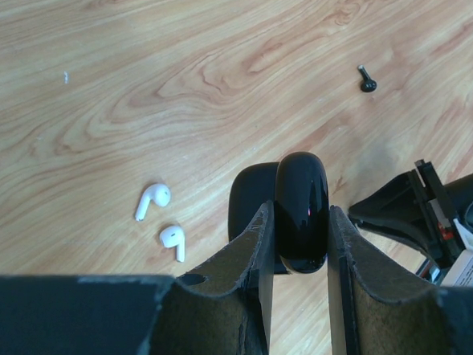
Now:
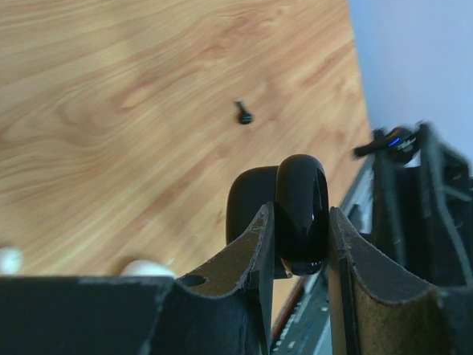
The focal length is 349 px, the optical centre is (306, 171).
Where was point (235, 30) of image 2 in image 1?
out of view
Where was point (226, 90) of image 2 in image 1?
[348, 57]
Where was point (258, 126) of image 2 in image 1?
[382, 95]
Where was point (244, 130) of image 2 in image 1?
[367, 98]
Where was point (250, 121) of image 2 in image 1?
[373, 90]
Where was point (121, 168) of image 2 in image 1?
[249, 126]
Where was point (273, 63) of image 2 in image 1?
[400, 29]
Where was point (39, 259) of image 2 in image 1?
[183, 198]
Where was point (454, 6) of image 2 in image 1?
out of view
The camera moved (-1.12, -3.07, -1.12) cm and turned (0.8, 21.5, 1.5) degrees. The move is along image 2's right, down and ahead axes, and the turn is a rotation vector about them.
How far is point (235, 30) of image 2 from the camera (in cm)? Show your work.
In image 1: out of view, so can't triangulate
Depth by eye ≈ 40.2 cm
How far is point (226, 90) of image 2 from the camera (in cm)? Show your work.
In image 1: (348, 57)
Lens distortion: small
With the camera's turn undone = (348, 57) rotated by (-0.8, -21.5, -1.5) degrees = (212, 60)
Shift in y = 60 − 90 = -30 px
Pixels from centre = 60 − 171 = -111 px
Depth = (focal length × move down − pixels from centre × move ahead) / shift = (349 × (-3.07) − (-111) × (-1.12)) / (-30) = (-1071.43 − 124.32) / (-30) = -1195.75 / (-30) = 39.9 cm
